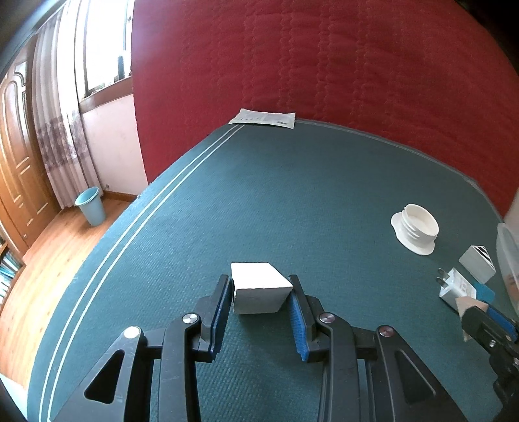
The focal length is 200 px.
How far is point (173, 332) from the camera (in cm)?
6.7
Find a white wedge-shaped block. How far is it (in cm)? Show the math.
Pixel: (259, 288)
Endpoints: (235, 288), (292, 286)
Span in pixels = √((292 − 235)² + (288 − 286)²) = 57 px
Physical span ≈ 3.2 cm
Distance from the camera = focal length × physical span / span in pixels = 200 × 3.2 / 57 = 11.2 cm
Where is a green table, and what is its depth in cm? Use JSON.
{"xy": [259, 194], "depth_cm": 22.1}
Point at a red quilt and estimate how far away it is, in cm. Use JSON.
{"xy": [324, 65], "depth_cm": 36.8}
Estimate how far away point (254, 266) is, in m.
0.138
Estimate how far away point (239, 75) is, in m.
0.434
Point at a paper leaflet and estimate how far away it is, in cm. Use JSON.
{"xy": [264, 118], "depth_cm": 42.0}
